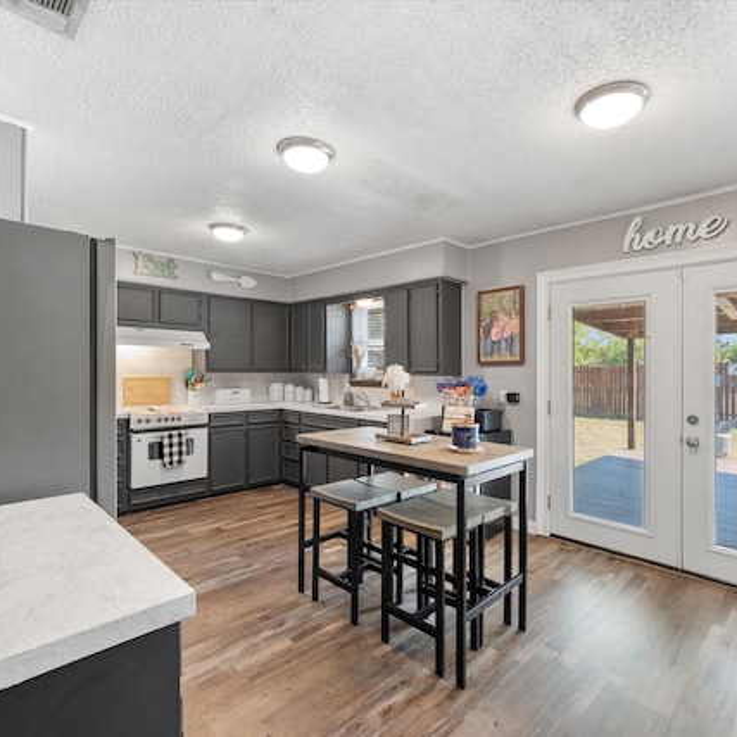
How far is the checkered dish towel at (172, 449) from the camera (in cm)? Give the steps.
Opposite edges: (174, 431), (174, 467)
Physical size ≈ 35.1 cm
Apparent size = 467 - 431 = 36 px
Focal length ≈ 460 px
Depth = focal length * physical size / apparent size = 460 * 35.1 / 36 = 448.5 cm
